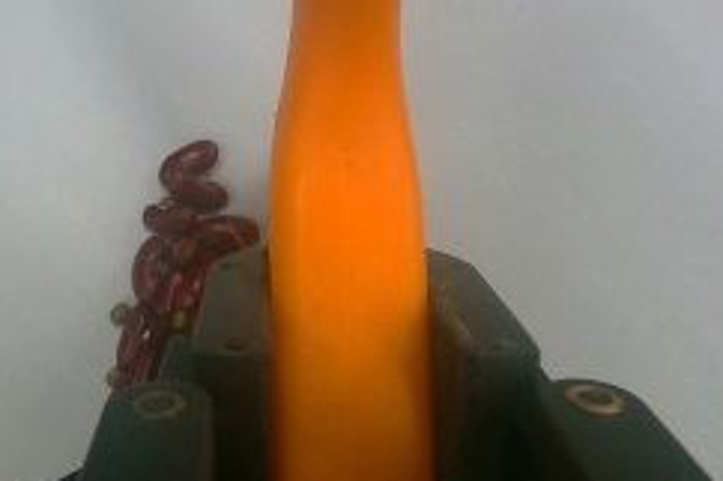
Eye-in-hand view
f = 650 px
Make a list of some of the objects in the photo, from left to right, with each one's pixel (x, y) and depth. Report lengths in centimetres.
red kidney bean: [129, 345], 15.7 cm
red kidney bean: [144, 368], 15.7 cm
red kidney bean: [147, 261], 15.9 cm
red kidney bean: [156, 216], 16.0 cm
red kidney bean: [156, 336], 15.8 cm
red kidney bean: [162, 300], 15.8 cm
red kidney bean: [183, 252], 15.9 cm
red kidney bean: [192, 282], 15.9 cm
red kidney bean: [198, 156], 16.4 cm
red kidney bean: [207, 195], 16.2 cm
red kidney bean: [225, 234], 16.1 cm

